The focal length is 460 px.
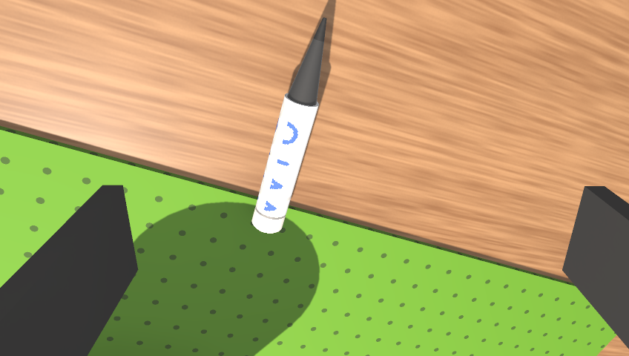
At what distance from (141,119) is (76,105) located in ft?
0.072

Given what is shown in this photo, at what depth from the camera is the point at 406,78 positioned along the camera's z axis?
0.183 m

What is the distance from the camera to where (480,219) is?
9.01 inches

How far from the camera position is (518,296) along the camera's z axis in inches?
10.26

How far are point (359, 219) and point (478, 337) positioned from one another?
0.404 ft

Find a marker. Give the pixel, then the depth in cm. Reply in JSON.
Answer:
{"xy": [290, 140], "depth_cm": 16.9}

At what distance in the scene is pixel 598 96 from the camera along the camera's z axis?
0.206m

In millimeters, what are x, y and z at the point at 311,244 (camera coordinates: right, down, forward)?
(-2, 31, 211)

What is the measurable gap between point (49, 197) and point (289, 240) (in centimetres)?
9.8

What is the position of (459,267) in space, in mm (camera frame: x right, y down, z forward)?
(75, 47, 239)

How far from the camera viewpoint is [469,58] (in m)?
0.184

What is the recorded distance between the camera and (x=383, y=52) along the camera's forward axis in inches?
6.90

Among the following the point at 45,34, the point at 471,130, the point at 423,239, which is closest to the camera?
the point at 45,34

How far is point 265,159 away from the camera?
188 millimetres

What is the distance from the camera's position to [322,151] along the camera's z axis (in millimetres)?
191

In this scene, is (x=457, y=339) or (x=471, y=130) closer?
(x=471, y=130)

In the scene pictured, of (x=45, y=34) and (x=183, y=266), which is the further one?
(x=183, y=266)

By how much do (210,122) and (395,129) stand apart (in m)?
0.076
